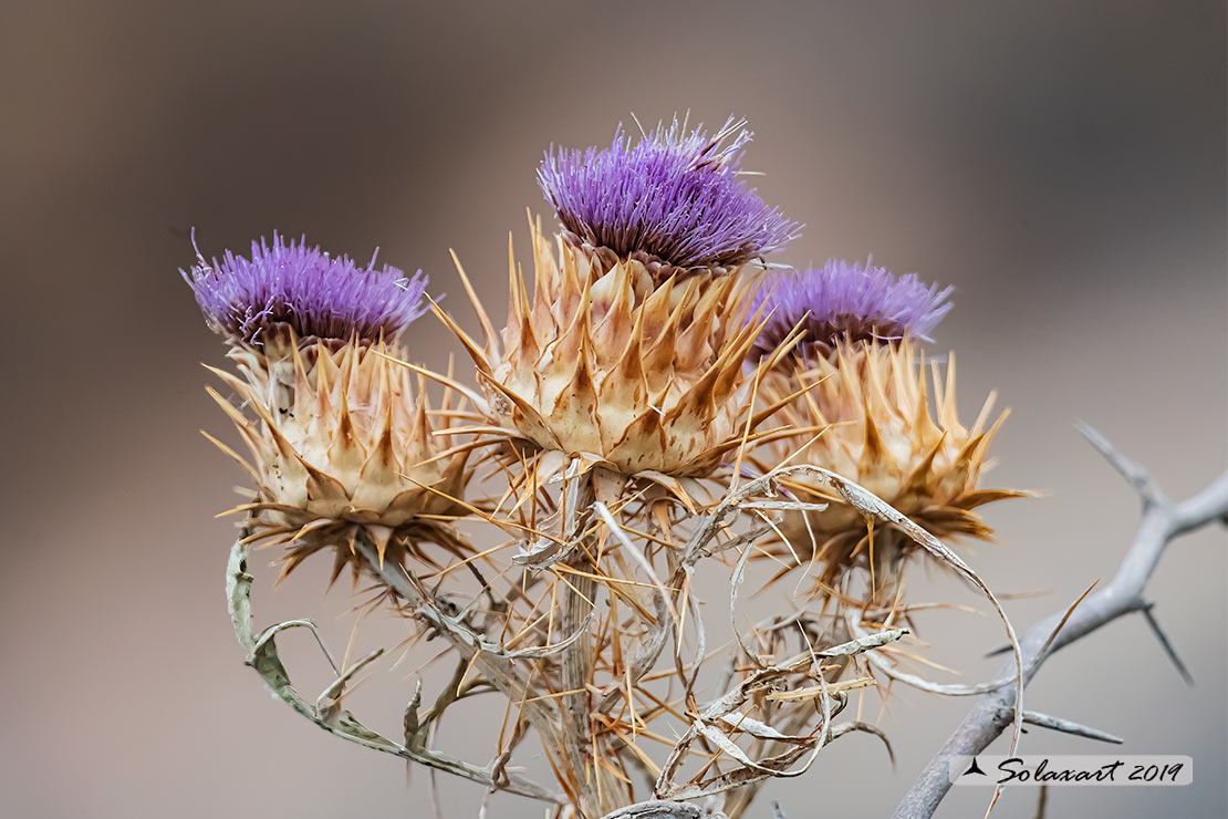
Estimate the actual length of the purple floret at pixel (666,198). 40 mm.
Estimate the actual length of the dried thistle head at pixel (330,401). 55 mm.
